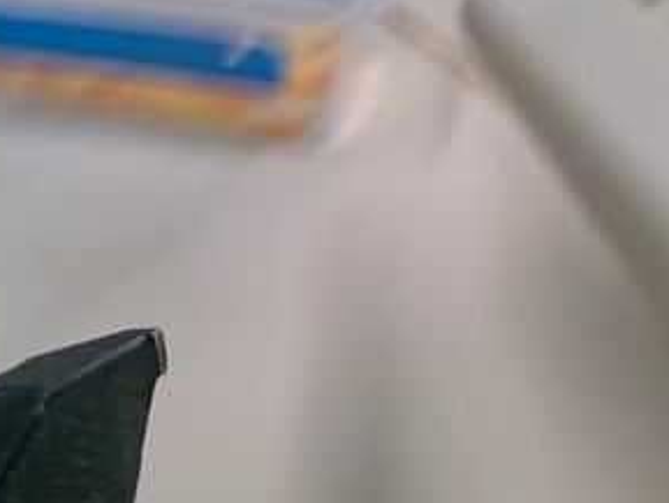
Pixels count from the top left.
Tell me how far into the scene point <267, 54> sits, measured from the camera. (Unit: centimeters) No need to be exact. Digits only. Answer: 37
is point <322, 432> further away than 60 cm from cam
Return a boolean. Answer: False
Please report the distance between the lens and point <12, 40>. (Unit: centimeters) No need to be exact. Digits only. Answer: 38
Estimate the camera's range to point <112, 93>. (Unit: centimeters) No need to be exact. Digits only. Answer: 40
